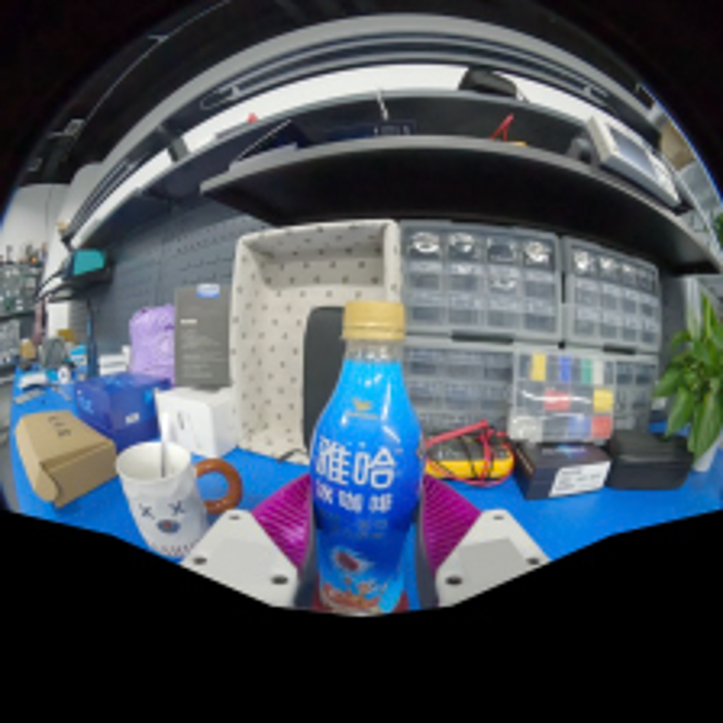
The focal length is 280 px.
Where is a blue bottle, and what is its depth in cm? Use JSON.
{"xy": [366, 450], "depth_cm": 10.1}
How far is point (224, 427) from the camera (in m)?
0.408
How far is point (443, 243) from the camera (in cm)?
40.4
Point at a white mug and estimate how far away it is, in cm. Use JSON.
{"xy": [169, 514], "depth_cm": 16.1}
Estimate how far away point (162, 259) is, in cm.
79.2
